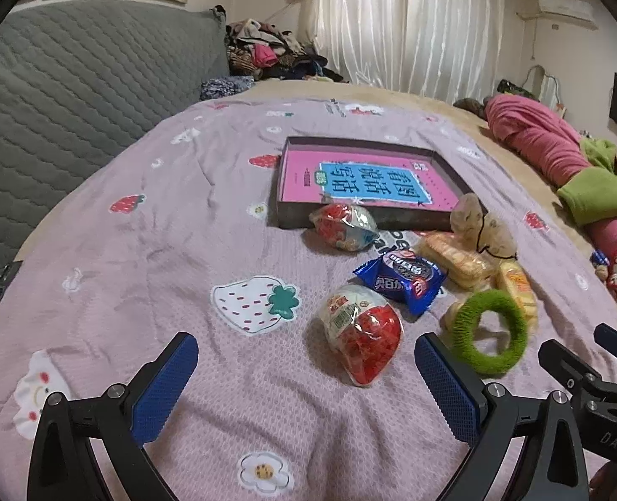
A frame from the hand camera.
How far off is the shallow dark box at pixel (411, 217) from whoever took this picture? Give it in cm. Roughly 31.3cm.
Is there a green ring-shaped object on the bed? Yes, there is.
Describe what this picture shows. A two-jawed gripper is held over a bed with a pale pink patterned sheet, on which lie several wrapped snacks, a fuzzy green ring and a shallow dark box with a pink and blue inside, with piles of fabric and a curtain in the background.
